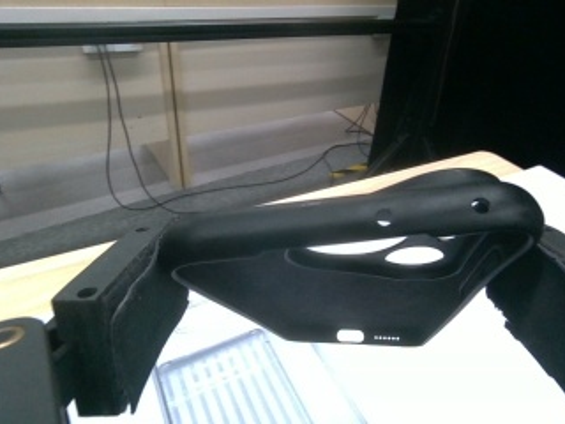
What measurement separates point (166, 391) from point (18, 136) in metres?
1.279

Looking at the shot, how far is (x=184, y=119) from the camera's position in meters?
1.529

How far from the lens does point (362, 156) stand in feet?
6.876

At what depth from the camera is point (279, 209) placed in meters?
0.080

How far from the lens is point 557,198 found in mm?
551

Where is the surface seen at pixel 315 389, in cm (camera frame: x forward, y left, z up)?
(30.2, -2.6, -14.1)

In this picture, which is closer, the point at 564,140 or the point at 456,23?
the point at 564,140

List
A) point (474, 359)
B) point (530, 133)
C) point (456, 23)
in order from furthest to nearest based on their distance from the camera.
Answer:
point (456, 23) → point (530, 133) → point (474, 359)

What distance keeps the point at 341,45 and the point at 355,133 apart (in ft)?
2.225

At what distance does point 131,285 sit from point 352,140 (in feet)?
7.386

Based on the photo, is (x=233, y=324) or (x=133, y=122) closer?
(x=233, y=324)

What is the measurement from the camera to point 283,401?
0.293 m

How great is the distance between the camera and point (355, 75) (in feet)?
6.038

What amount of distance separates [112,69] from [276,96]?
0.668m

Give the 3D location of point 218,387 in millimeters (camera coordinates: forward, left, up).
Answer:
(301, 50, -137)

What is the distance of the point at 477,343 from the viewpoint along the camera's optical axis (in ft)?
1.131

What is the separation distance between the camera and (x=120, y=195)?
167.4 centimetres

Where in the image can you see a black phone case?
(368, 257)
